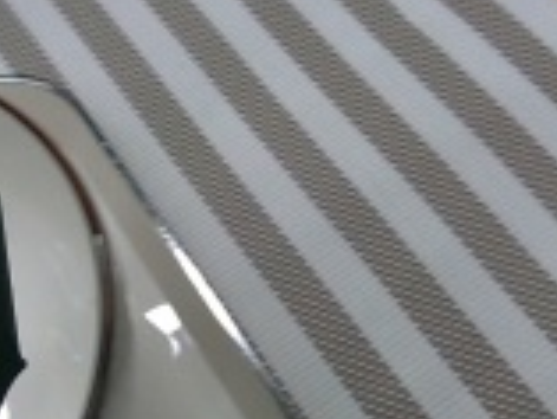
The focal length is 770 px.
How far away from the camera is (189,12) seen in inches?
9.37

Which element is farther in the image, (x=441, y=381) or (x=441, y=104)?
(x=441, y=104)

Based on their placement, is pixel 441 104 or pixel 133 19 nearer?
pixel 441 104

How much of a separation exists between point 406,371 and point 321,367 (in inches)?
0.79

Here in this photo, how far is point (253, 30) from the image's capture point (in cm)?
23.2

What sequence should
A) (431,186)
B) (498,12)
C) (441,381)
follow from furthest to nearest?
(498,12), (431,186), (441,381)

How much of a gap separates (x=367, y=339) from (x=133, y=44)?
115mm

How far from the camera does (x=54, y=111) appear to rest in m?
0.206

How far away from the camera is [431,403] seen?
0.176 metres

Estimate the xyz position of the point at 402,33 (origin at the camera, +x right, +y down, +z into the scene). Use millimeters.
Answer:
(36, -50, 226)

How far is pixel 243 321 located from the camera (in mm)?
190

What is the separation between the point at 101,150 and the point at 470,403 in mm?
114

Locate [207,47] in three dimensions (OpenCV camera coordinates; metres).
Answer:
(-0.021, -0.047, 0.231)

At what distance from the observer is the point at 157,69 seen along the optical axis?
9.02 inches

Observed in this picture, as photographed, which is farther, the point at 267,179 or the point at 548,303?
the point at 267,179

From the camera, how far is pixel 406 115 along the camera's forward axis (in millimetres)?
213

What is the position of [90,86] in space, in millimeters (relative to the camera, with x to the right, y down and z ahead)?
(-55, -36, 229)

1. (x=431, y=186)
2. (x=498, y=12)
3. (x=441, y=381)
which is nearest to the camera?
(x=441, y=381)

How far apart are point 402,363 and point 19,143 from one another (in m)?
0.099

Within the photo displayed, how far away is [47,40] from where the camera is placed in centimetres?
23.8

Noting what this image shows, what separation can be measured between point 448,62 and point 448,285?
0.067 meters

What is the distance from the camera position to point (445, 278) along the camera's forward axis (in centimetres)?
19.0

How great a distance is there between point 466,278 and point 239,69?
0.089m
